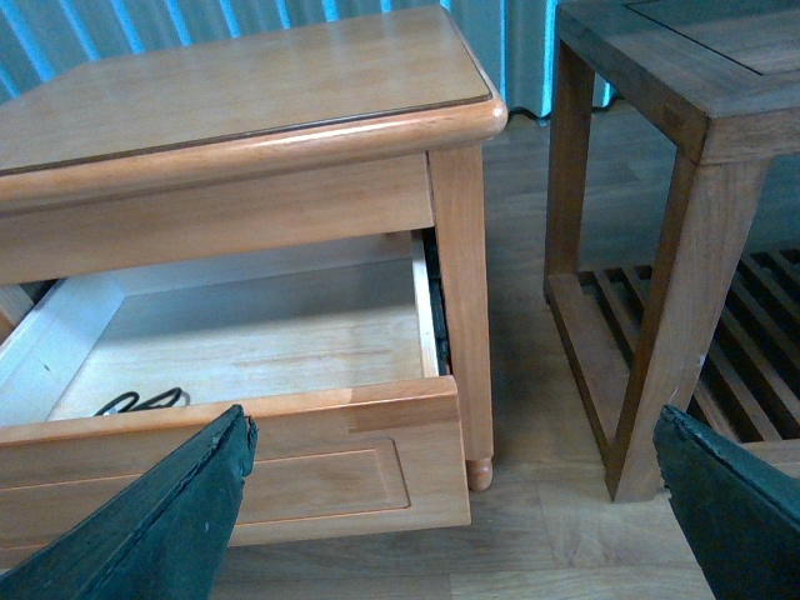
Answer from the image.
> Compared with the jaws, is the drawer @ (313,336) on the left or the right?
Left
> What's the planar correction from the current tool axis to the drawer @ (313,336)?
Left 9.1 cm / down 18.8 cm
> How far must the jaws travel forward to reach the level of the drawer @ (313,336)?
31.2 cm
